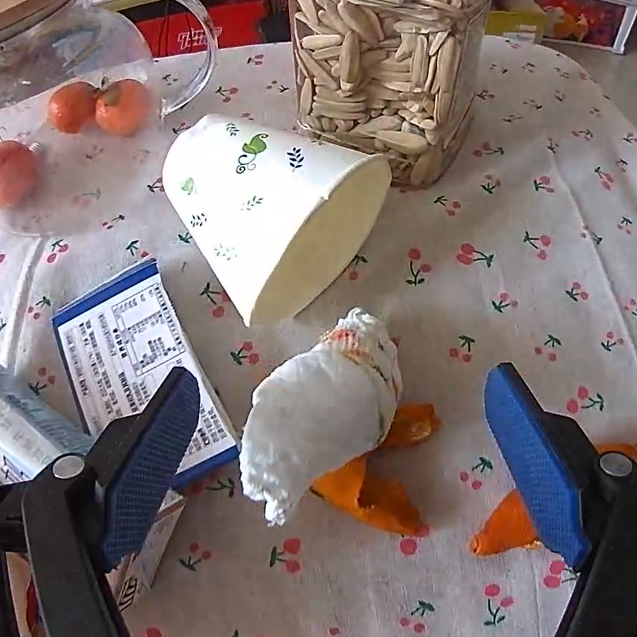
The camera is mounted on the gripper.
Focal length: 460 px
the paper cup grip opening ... 8.4 cm
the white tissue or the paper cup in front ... the white tissue
